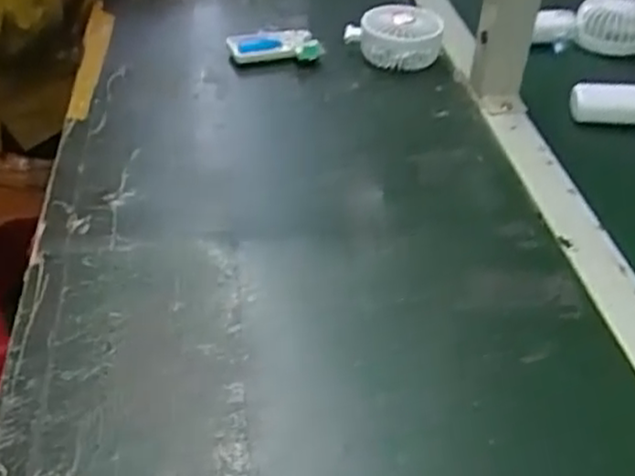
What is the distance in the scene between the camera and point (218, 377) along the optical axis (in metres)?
0.437

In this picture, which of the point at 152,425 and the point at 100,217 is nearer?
the point at 152,425

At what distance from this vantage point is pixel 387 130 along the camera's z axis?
0.693m

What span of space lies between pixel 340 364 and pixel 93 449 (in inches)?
6.06

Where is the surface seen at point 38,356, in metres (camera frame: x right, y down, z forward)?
(-0.179, 0.076, 0.456)

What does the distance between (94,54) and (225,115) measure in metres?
0.182

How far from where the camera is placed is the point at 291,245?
21.21 inches

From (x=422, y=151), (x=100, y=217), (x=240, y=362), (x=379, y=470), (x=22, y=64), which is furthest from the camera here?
(x=22, y=64)

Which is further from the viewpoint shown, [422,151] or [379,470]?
[422,151]

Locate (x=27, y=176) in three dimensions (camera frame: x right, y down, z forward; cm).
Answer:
(-40.8, -8.6, 101.7)

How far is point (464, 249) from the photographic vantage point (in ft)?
1.777

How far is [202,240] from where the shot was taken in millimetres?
564

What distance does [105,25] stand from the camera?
0.881 m

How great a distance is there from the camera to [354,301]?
489mm

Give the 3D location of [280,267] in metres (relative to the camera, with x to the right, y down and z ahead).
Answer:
(-0.027, 0.021, 0.519)

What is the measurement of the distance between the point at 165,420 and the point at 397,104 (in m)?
0.439

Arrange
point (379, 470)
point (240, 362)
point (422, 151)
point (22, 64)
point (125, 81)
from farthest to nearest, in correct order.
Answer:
point (22, 64), point (125, 81), point (422, 151), point (240, 362), point (379, 470)

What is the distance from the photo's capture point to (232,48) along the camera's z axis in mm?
774

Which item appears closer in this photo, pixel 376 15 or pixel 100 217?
pixel 100 217

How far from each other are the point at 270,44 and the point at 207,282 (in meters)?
0.367

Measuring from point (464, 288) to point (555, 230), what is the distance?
0.114 meters

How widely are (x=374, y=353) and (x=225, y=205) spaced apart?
196 millimetres

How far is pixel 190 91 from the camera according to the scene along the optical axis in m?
0.735
